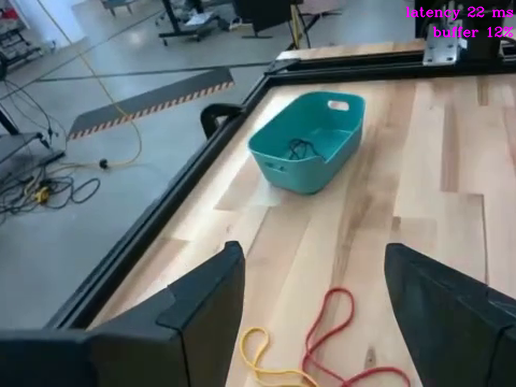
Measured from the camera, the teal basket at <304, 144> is 49.4 cm away.
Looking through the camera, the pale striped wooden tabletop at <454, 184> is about 36.7 cm away.
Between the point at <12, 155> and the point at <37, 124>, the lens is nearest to the point at <12, 155>.
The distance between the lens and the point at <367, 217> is 36.9 cm.
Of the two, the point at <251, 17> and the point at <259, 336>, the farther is the point at <251, 17>.
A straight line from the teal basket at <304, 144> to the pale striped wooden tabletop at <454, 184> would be 20.5 cm long.
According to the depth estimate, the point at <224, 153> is 54.5 cm from the camera.
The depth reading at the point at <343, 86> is 60.8 cm.
